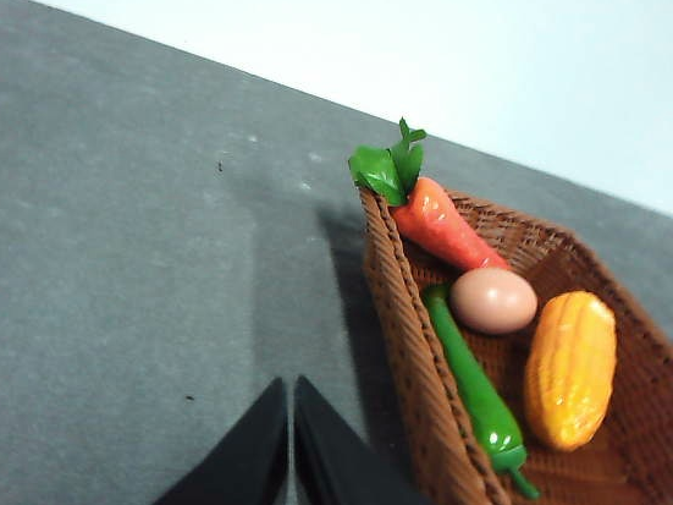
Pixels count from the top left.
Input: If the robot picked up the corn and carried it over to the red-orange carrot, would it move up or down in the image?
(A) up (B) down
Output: A
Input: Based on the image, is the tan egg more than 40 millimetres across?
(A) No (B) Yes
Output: B
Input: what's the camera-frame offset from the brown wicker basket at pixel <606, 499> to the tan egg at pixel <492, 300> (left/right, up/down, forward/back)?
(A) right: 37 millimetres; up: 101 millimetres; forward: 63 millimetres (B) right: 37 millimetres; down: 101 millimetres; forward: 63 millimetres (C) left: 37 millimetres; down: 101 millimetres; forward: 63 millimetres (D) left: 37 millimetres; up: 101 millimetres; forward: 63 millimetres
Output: D
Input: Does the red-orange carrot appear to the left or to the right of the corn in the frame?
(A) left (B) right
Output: A
